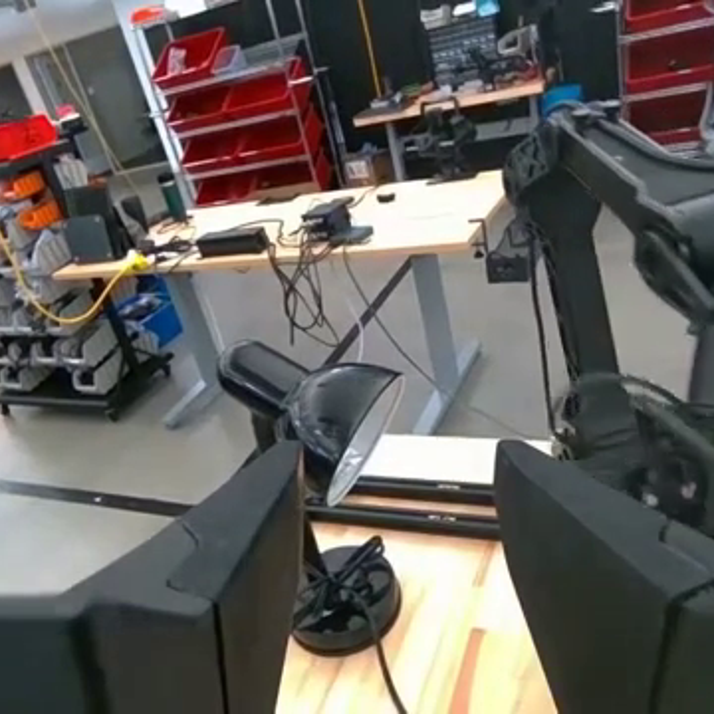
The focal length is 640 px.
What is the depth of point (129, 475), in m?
2.687
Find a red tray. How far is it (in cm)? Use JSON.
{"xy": [203, 46], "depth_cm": 481.3}
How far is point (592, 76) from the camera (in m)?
3.978
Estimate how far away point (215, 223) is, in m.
2.601
